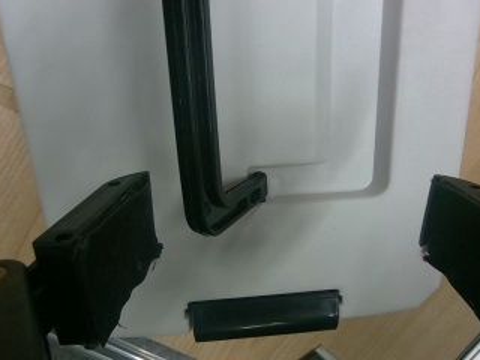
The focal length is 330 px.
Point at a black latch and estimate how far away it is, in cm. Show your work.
Position in the image: (266, 315)
Edges: (190, 322), (338, 309)
Span in pixels = √((338 − 190)² + (322 − 309)²) = 149 px
True span ≈ 7.0 cm
Distance from the camera = focal length × true span ÷ span in pixels = 330 × 7.0 ÷ 149 = 15.5 cm
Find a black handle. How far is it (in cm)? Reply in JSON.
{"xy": [198, 135], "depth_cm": 9.1}
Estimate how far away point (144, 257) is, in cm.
9.2
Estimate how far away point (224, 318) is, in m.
0.151
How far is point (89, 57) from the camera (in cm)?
12.1
